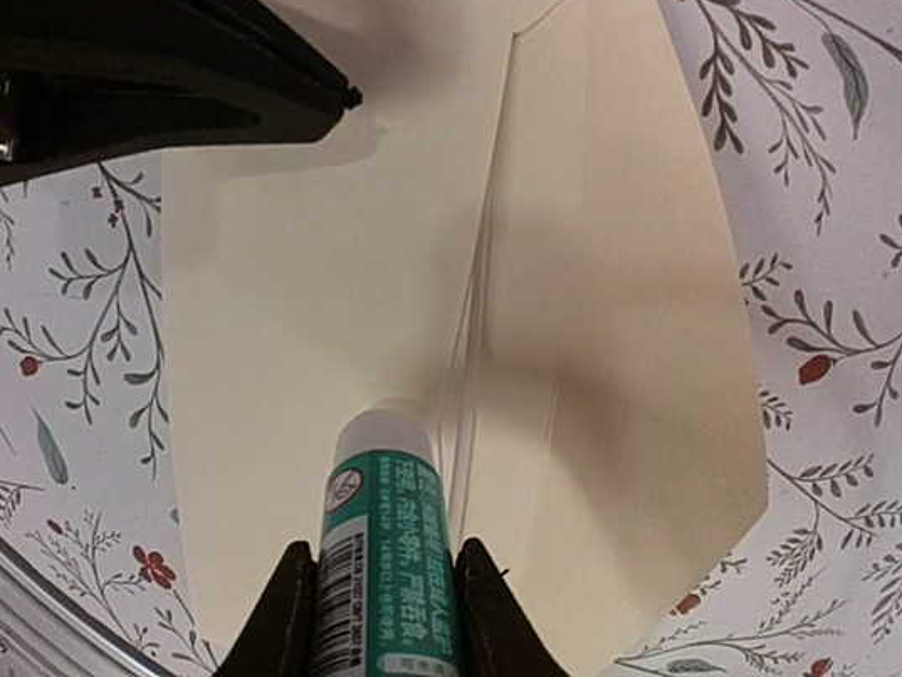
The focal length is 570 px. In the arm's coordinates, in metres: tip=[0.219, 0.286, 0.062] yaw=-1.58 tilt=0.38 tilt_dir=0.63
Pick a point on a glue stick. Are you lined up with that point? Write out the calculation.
Glue stick: at (385, 580)
Spot straight below the gripper: (432, 440)
Offset right in the image: about 0.004 m
Offset up in the image: about 0.011 m, after correcting for the viewing angle (in raw pixels, the point is below the landing spot)
Image right, in the arm's axes = (cos(yaw), sin(yaw)) = (cos(-1.58), sin(-1.58)) = (-0.009, -1.000)
Image up, in the arm's axes = (-sin(yaw), cos(yaw)) = (1.000, -0.009)
Move = offset right * image right + offset up * image up = 0.004 * (-0.009, -1.000) + 0.011 * (1.000, -0.009) = (0.011, -0.004) m
New position = tip + move = (0.219, 0.286) + (0.011, -0.004) = (0.230, 0.282) m
Distance to move = sqrt(0.011^2 + (-0.004)^2) = 0.012 m
Lined up (within 0.02 m)? 0.012 < 0.02, so yes
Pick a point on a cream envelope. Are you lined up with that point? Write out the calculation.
Cream envelope: at (336, 281)
Spot straight below the gripper: (432, 440)
Offset right in the image: about -0.024 m
Offset up in the image: about 0.042 m
Image right, in the arm's axes = (cos(yaw), sin(yaw)) = (cos(-1.58), sin(-1.58)) = (-0.009, -1.000)
Image up, in the arm's axes = (-sin(yaw), cos(yaw)) = (1.000, -0.009)
Move = offset right * image right + offset up * image up = -0.024 * (-0.009, -1.000) + 0.042 * (1.000, -0.009) = (0.042, 0.024) m
New position = tip + move = (0.219, 0.286) + (0.042, 0.024) = (0.261, 0.310) m
Distance to move = sqrt(0.042^2 + 0.024^2) = 0.048 m
Lined up (within 0.02 m)? 0.048 >= 0.02, so no
